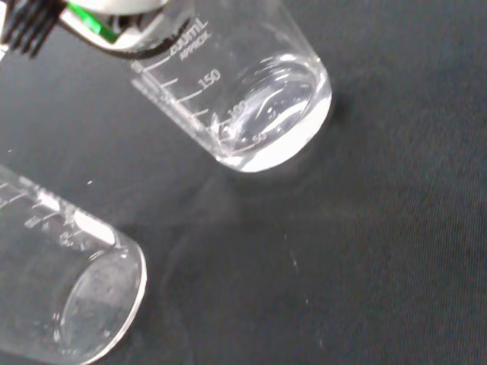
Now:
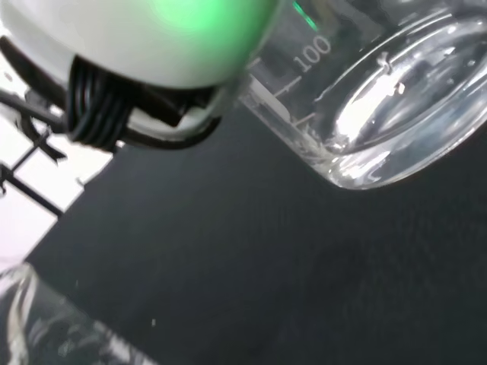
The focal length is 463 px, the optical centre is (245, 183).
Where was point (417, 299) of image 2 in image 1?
[324, 141]
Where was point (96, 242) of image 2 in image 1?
[22, 107]
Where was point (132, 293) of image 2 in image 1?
[65, 155]
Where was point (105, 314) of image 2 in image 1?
[40, 176]
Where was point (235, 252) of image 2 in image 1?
hidden
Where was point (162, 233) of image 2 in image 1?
[90, 95]
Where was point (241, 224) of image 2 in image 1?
hidden
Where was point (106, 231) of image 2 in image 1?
[31, 96]
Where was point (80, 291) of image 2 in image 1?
[12, 157]
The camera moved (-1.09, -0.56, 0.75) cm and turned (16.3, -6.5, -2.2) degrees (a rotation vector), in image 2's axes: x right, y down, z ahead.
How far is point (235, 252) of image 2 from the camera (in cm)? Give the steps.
In image 1: hidden, so can't triangulate
Depth by eye ≈ 28.1 cm
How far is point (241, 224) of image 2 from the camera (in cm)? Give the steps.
In image 1: hidden, so can't triangulate
Depth by eye ≈ 30.1 cm
